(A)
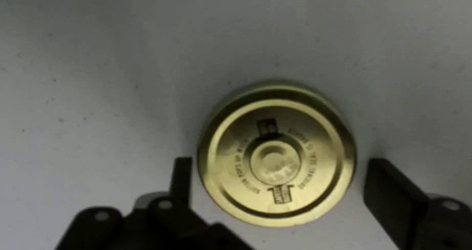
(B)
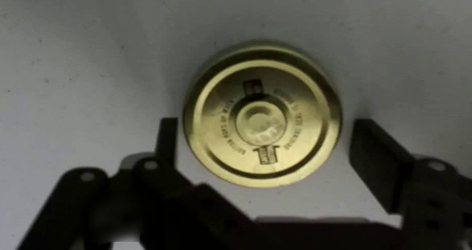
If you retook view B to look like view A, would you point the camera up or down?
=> Up.
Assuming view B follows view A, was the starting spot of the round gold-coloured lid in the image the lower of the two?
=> Yes.
